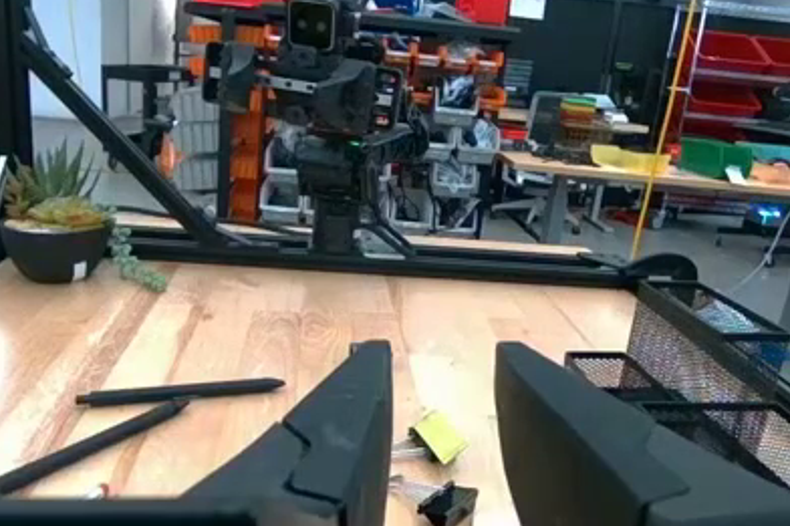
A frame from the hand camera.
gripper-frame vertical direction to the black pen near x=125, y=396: Down.
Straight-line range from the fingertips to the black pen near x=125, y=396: 39.8 cm.
